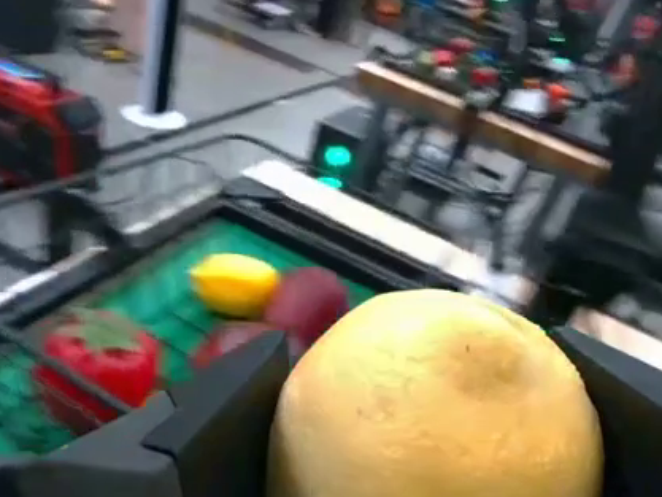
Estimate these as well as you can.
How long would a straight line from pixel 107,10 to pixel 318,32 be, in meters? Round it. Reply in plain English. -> The distance from pixel 107,10 to pixel 318,32 is 1.93 meters.
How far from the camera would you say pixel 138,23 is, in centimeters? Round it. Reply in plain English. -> From the lens, pixel 138,23 is about 399 centimeters away.
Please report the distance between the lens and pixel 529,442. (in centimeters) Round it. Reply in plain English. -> In this image, the depth of pixel 529,442 is roughly 7 centimeters.
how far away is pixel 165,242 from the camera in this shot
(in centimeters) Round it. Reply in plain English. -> Pixel 165,242 has a depth from the camera of 51 centimeters.
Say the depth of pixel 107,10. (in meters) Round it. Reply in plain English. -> In camera coordinates, pixel 107,10 has a depth of 4.02 meters.
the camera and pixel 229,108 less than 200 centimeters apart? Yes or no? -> no
